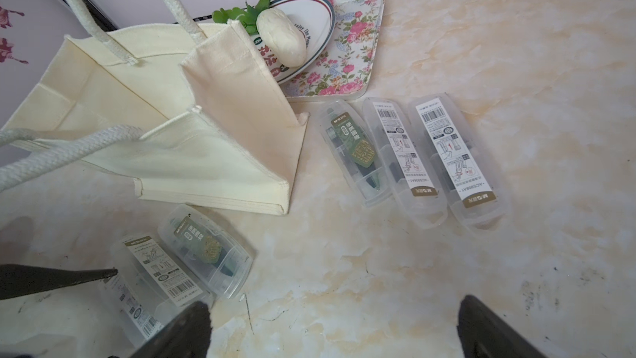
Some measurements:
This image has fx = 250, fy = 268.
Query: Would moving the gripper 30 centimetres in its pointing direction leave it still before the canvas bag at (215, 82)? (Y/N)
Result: N
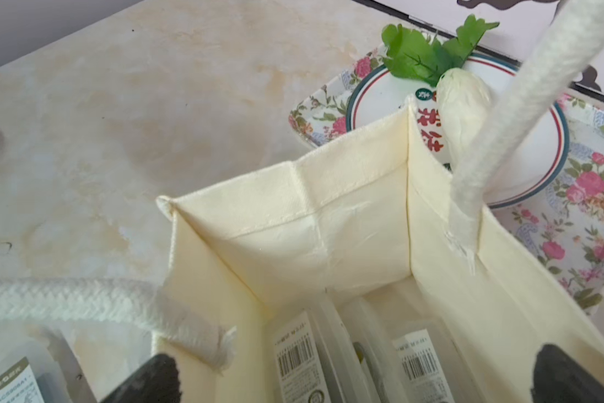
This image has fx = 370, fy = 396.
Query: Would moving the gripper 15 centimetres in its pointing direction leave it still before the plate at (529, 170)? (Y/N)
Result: Y
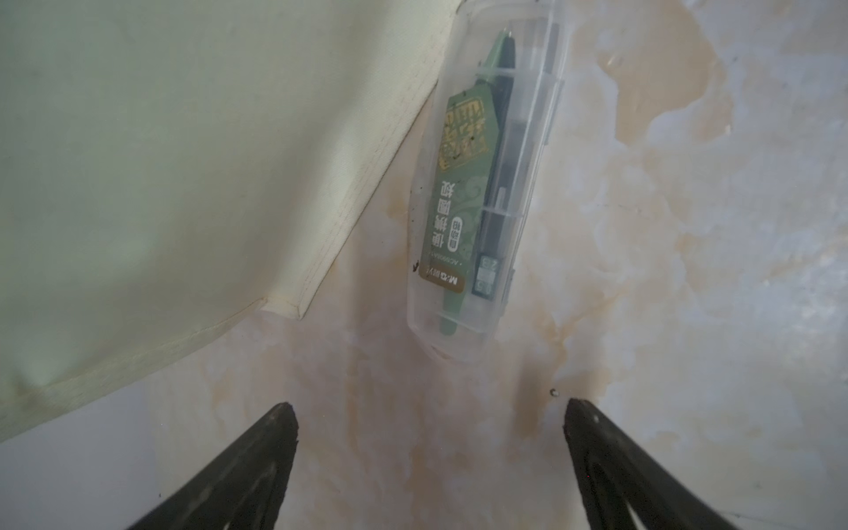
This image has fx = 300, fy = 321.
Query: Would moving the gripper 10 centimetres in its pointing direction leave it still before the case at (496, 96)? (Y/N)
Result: N
